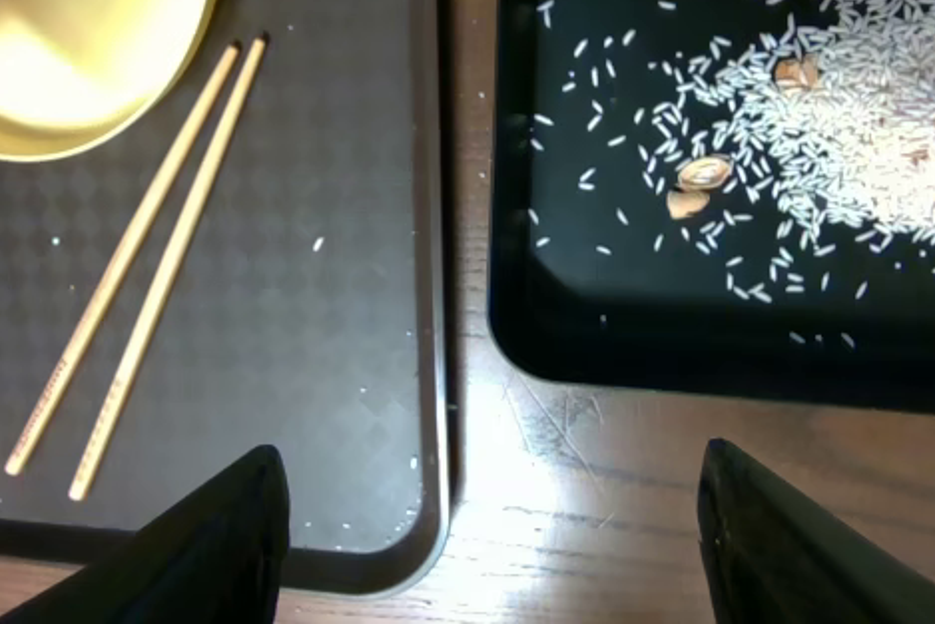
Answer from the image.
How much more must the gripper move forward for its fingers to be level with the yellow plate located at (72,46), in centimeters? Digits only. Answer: 21.4
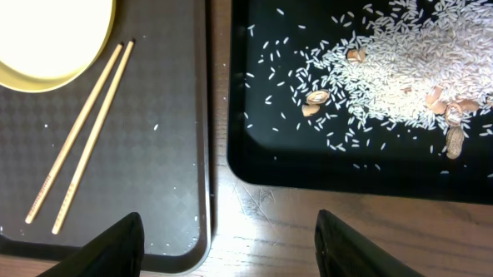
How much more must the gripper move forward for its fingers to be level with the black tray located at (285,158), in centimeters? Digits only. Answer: 15.6
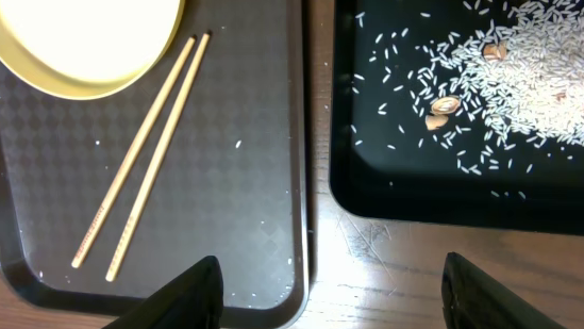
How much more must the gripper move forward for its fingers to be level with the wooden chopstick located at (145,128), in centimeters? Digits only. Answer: 19.5
